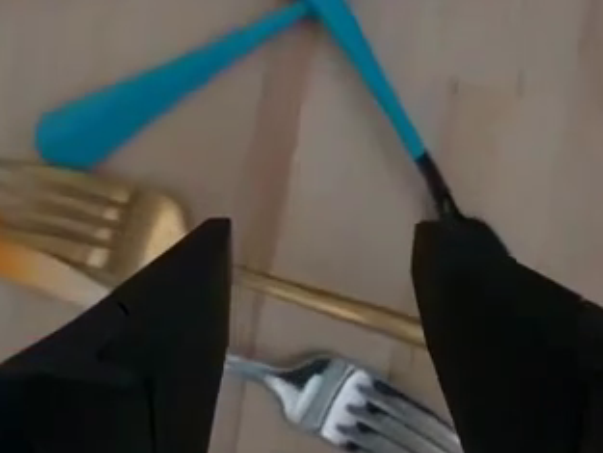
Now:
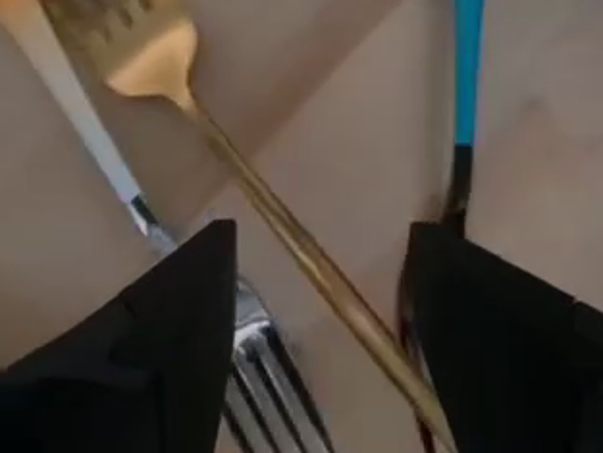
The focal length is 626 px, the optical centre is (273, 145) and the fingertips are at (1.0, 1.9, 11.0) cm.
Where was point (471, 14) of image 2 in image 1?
[364, 57]
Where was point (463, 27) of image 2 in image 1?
[365, 71]
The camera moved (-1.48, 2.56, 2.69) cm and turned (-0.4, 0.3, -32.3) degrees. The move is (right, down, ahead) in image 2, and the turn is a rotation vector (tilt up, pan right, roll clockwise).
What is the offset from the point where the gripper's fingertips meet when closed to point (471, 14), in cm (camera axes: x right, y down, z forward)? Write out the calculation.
Same point in image 1: (364, 57)
Lens distortion: small
Without the rotation = (364, 57) rotated by (0.4, -0.3, 32.3) degrees = (395, 114)
Parallax in y = 114 − 14 = 100 px
Pixels from centre = 114 − 145 = -31 px
Depth = (focal length × move down − pixels from centre × move ahead) / parallax = (626 × 2.56 − (-31) × 2.69) / 100 = (1602.56 − (-83.39)) / 100 = 1685.95 / 100 = 16.9 cm
Right of the camera = (x − centre x) × depth / focal length = (471 − 273) × 16.9 / 626 = 5.3 cm
Down from the camera = (y − centre y) × depth / focal length = (14 − 145) × 16.9 / 626 = -3.5 cm
From the fingertips = (right, down, depth) − fingertips = (5.3, -3.5, 16.9) − (1.0, 1.9, 11.0) = (4.3, -5.4, 5.9) cm
Between the fingers? no
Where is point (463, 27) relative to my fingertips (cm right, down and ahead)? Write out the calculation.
Same point in image 1: (365, 71)
Lens distortion: small
Without the rotation = (365, 71) rotated by (0.4, -0.3, 32.3) degrees = (388, 127)
Parallax in y = 127 − 27 = 100 px
Pixels from centre = 127 − 145 = -18 px
Depth = (focal length × move down − pixels from centre × move ahead) / parallax = (626 × 2.56 − (-18) × 2.69) / 100 = (1602.56 − (-48.42)) / 100 = 1650.98 / 100 = 16.5 cm
Right of the camera = (x − centre x) × depth / focal length = (463 − 273) × 16.5 / 626 = 5.0 cm
Down from the camera = (y − centre y) × depth / focal length = (27 − 145) × 16.5 / 626 = -3.1 cm
From the fingertips = (right, down, depth) − fingertips = (5.0, -3.1, 16.5) − (1.0, 1.9, 11.0) = (4.0, -5.0, 5.5) cm
Between the fingers? no
